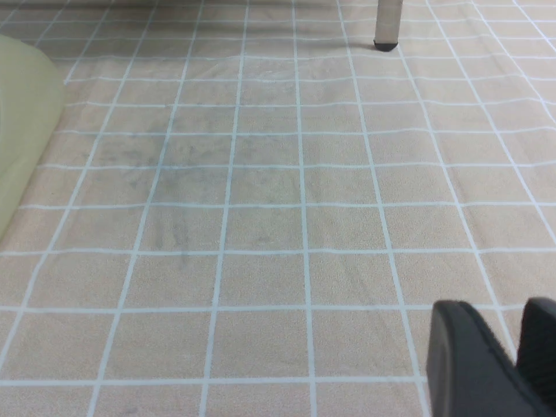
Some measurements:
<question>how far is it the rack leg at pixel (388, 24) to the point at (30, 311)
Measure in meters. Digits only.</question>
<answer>0.404</answer>
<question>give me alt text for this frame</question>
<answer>A mostly empty beige surface with a light blue grid, with a few objects cut off at the edges.</answer>
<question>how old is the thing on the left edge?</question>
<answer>Can't tell its age from a photo.</answer>
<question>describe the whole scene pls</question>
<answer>The view looks across a beige surface marked with pale blue grid lines, with some faint dark smudges left of center. A pale green rounded object is cut off at the left edge, and a light-colored leg with a black foot stands at the top right. Dark gripper parts show in the bottom right corner.</answer>
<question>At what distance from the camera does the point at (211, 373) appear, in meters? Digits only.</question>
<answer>0.267</answer>
